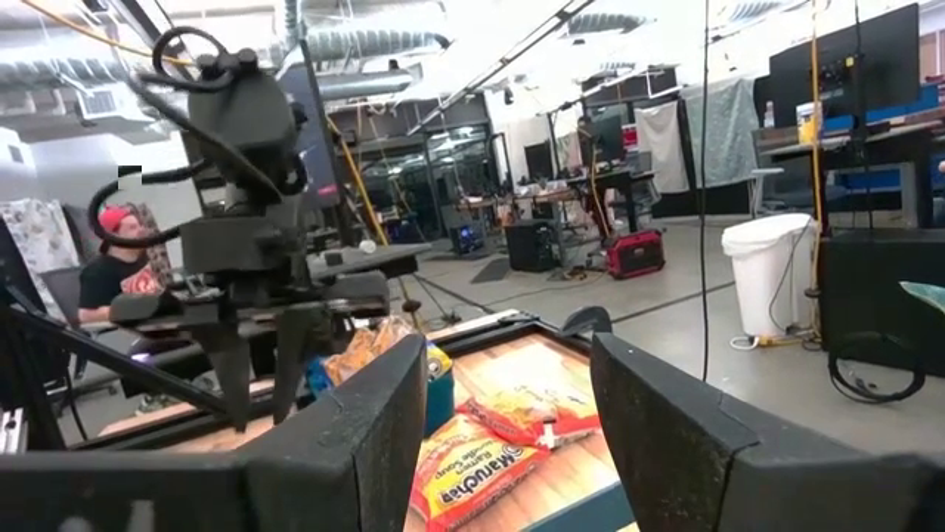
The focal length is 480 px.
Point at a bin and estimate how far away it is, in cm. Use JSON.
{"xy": [770, 243], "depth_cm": 236.3}
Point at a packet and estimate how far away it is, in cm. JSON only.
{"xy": [470, 466], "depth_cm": 42.0}
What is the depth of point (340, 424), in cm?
6.5
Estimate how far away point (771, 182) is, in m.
3.56
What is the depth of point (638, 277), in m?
4.12
